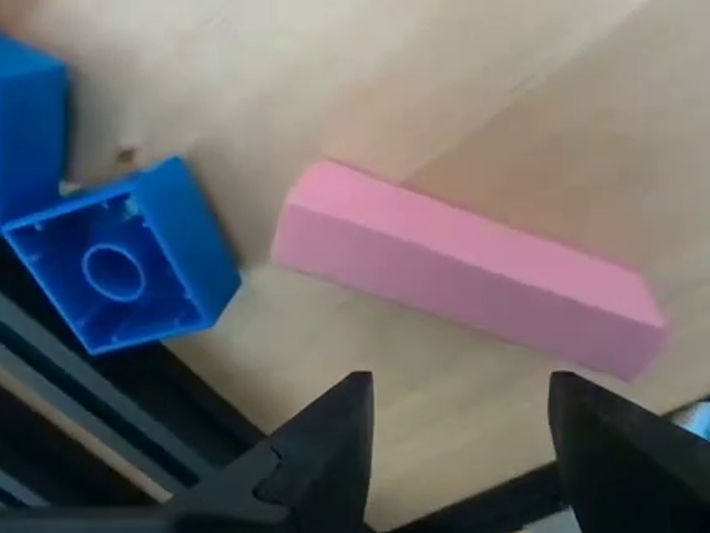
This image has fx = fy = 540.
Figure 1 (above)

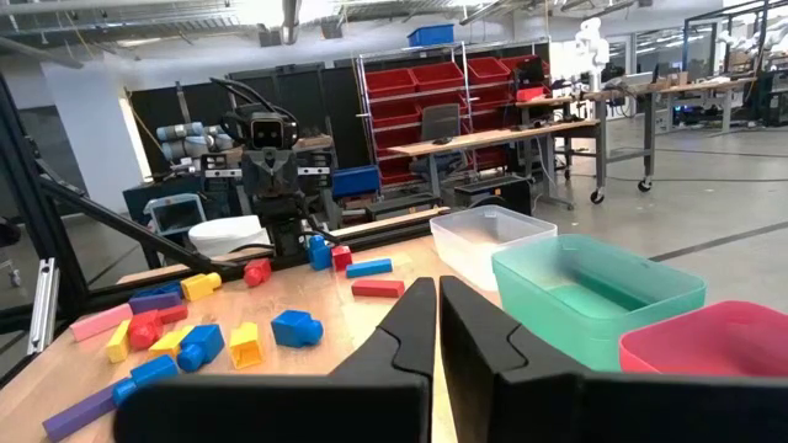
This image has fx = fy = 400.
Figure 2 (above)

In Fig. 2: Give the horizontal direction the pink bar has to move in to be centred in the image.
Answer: right
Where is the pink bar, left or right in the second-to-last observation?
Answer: right
